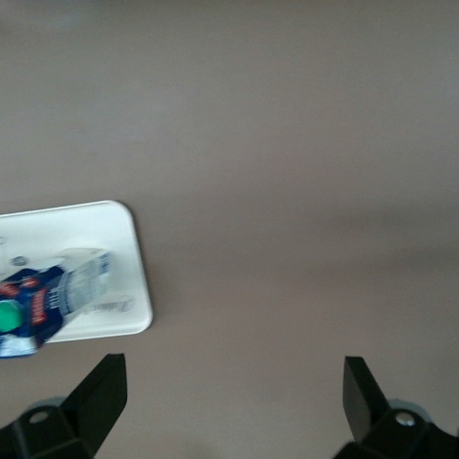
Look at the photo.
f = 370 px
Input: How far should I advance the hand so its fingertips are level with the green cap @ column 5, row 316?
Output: I'd say 22.9 cm.
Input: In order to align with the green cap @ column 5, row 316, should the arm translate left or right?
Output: Left for the green cap @ column 5, row 316.
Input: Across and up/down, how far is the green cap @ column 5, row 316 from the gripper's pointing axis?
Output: Move the gripper 26.6 cm to the left and 5.9 cm down.
